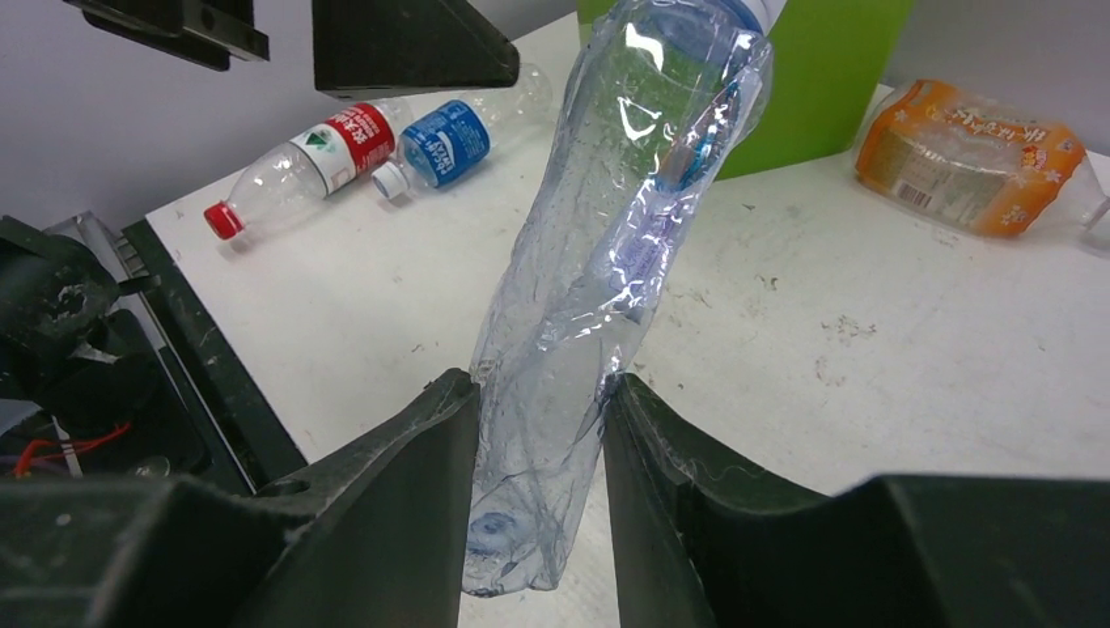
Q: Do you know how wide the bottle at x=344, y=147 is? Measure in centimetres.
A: My estimate is 5.9 centimetres.
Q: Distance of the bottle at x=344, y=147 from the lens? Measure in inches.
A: It's roughly 21.8 inches from the lens.
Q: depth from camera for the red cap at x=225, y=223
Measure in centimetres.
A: About 51.2 centimetres from the camera.
